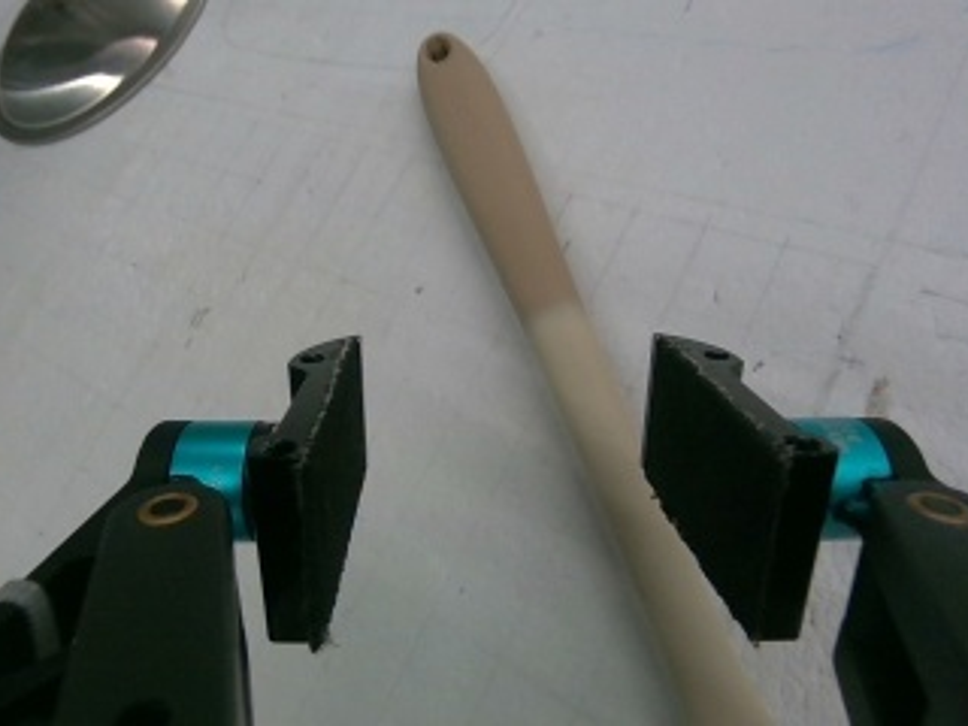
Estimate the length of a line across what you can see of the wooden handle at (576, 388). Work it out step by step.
Actual size ≈ 1.4 cm
Edge pixels: (557, 397), (612, 373)
Apparent size = √((612 - 557)² + (397 - 373)²) = 60 px
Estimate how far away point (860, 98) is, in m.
0.169
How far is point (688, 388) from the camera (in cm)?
8.5
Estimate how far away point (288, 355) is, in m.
0.206
